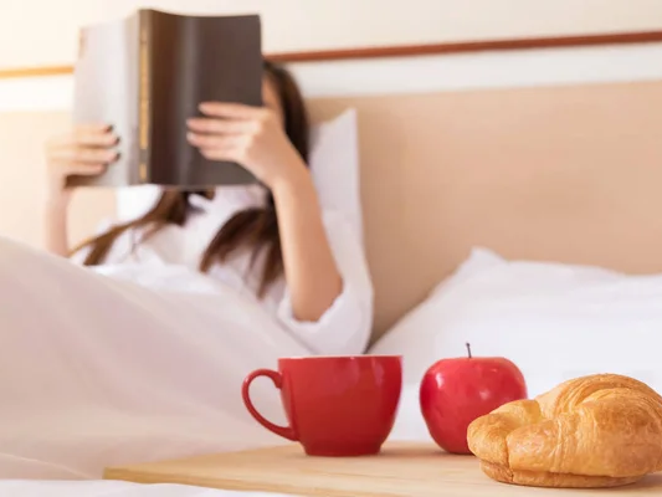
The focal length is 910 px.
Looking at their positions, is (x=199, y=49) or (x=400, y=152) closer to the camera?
(x=199, y=49)

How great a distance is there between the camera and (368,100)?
4.84 feet

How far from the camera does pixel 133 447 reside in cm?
67

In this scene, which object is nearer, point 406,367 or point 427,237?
point 406,367

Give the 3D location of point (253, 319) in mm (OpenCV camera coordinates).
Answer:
(-92, 85, 1091)

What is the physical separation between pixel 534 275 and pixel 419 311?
0.17 metres

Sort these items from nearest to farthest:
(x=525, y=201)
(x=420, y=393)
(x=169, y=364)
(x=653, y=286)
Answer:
(x=420, y=393), (x=169, y=364), (x=653, y=286), (x=525, y=201)

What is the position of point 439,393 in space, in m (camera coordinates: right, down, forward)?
(0.08, 0.11, 0.67)

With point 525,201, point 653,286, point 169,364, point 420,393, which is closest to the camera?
point 420,393

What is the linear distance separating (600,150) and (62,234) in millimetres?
848

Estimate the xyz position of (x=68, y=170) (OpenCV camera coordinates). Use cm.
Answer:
(-37, -11, 130)

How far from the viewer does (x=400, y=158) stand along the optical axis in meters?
1.44

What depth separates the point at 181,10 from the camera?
1.66 metres

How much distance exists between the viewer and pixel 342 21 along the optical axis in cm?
154

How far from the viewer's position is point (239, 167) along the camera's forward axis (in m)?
1.21

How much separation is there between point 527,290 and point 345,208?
343 mm

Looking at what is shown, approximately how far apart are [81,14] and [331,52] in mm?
518

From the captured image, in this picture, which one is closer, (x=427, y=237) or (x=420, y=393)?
(x=420, y=393)

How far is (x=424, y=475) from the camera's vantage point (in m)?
0.54

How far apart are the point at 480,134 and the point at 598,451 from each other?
977 mm

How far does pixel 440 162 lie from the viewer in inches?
56.0

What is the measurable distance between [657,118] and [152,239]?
773 millimetres

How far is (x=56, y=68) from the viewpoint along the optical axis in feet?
5.39
